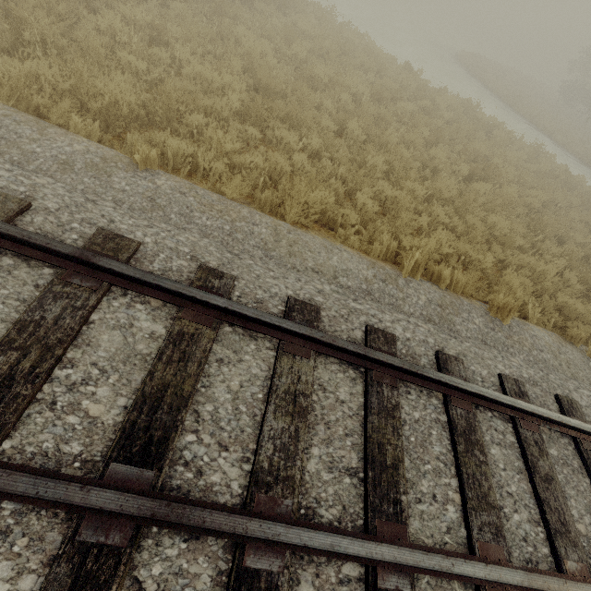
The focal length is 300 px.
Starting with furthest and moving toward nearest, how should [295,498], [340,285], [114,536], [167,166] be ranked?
[167,166], [340,285], [295,498], [114,536]

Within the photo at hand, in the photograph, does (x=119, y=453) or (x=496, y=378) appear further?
(x=496, y=378)

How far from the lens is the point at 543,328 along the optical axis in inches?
226

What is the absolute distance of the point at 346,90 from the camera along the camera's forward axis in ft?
30.2

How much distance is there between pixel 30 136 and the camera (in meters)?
3.42

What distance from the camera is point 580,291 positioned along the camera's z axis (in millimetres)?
7258

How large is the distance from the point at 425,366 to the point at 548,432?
1.79 m

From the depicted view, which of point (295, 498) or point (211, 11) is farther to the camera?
point (211, 11)

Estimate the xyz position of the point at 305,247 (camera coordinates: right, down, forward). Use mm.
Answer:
(134, -659, 4098)

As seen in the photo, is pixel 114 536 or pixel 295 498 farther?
pixel 295 498

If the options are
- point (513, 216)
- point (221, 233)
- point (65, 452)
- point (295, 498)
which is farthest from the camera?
point (513, 216)

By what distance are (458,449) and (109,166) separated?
16.5 feet

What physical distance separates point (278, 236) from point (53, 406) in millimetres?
2914

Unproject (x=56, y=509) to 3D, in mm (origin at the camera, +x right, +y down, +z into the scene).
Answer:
(-1381, 1237, 1710)

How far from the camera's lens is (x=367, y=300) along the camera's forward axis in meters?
3.96

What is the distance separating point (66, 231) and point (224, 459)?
2.49 meters

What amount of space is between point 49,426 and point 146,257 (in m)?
1.58

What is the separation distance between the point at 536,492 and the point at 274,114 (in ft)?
24.2

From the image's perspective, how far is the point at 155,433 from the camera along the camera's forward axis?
2.10 meters

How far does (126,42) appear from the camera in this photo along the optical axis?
5.49 meters

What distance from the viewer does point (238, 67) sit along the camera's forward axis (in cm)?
662

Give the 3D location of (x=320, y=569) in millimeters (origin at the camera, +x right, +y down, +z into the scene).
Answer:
(178, 1918, 2070)

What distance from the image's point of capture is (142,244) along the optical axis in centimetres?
299
